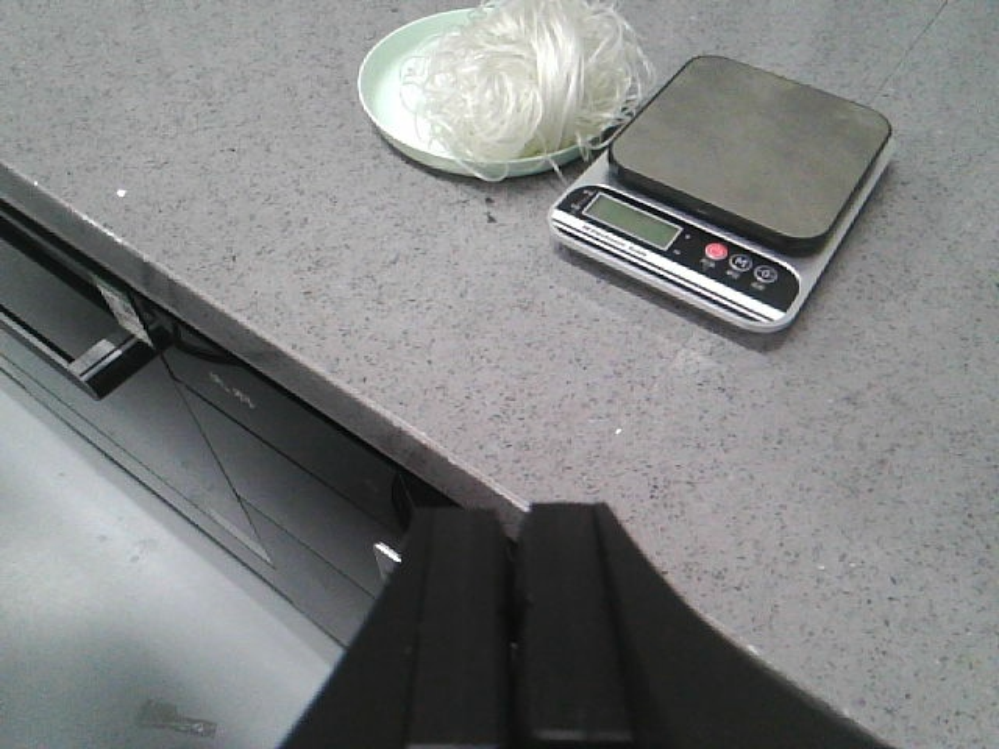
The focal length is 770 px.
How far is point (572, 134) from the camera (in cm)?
47.6
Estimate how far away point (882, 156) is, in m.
0.465
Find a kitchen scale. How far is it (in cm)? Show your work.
Pixel: (726, 195)
Endpoints: (620, 132), (843, 236)
Size in pixels = sqrt((843 - 620)**2 + (236 - 132)**2) = 246 px
Actual size ~ 14.1 cm
Depth = focal length * actual size / size in pixels = 770 * 14.1 / 246 = 44.1 cm
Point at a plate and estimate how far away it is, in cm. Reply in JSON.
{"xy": [380, 78], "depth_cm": 54.1}
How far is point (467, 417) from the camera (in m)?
0.381
